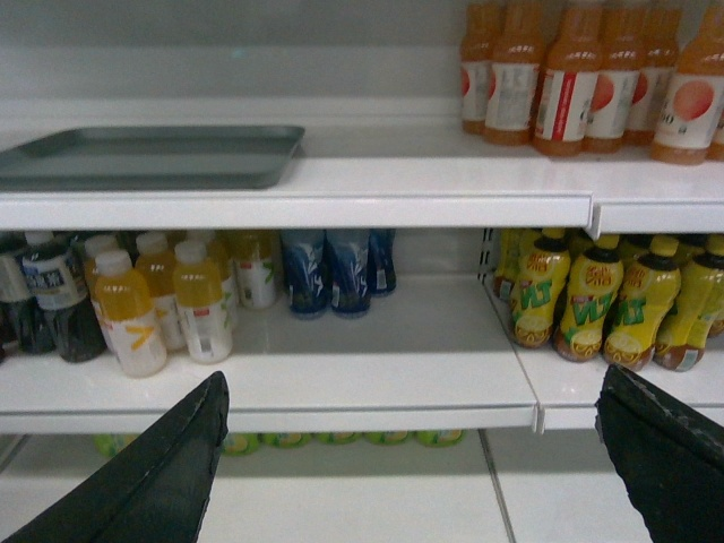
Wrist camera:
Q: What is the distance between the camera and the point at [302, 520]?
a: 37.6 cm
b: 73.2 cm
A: b
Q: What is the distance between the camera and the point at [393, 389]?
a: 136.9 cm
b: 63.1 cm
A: b
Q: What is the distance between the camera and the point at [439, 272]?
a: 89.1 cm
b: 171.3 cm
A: a
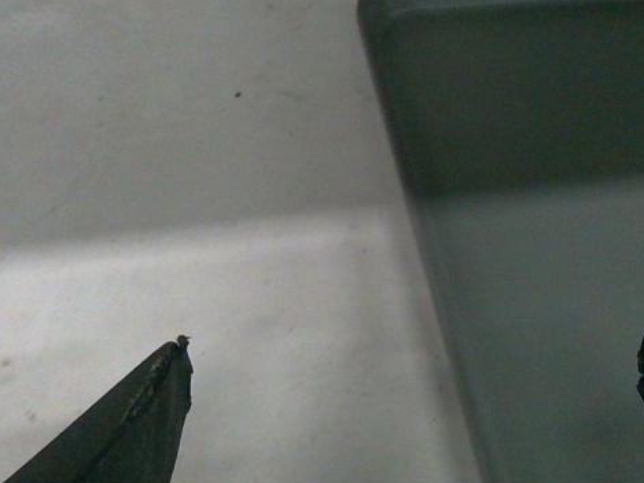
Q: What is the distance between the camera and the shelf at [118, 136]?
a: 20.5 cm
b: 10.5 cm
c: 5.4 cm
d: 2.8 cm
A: a
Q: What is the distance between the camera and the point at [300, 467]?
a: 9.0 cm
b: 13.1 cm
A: b
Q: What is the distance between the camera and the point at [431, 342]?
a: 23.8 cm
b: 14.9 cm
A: b
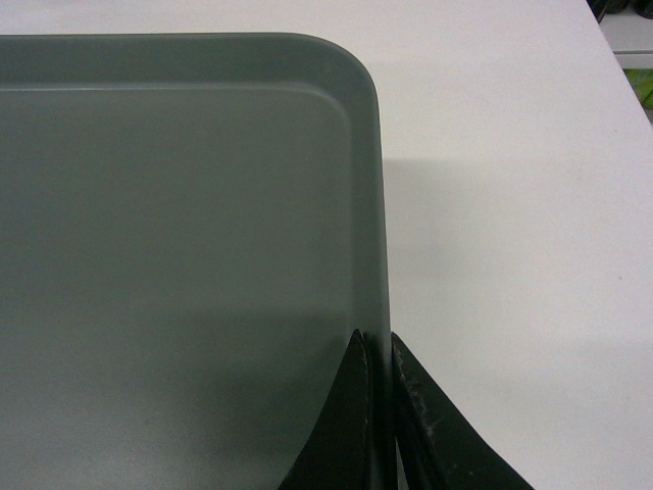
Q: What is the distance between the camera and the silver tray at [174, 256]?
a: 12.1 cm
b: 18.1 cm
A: a
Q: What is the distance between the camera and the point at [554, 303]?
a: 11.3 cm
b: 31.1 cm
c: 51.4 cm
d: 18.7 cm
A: d
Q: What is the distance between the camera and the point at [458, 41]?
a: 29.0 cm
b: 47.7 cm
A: a
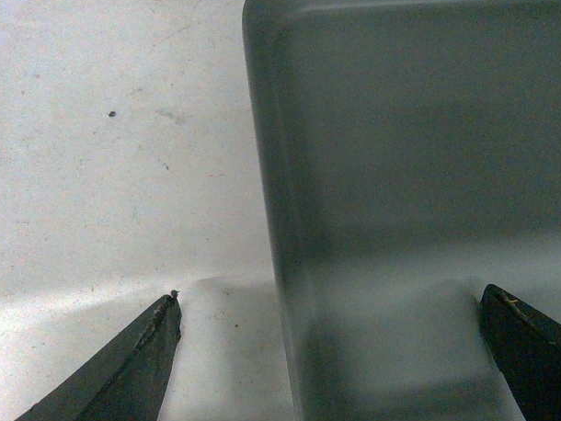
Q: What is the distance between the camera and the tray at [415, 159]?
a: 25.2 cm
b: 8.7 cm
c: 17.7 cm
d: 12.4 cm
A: d
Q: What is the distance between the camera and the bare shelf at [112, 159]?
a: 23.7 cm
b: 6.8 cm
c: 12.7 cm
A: c
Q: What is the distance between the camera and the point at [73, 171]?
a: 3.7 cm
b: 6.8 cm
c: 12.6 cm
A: c
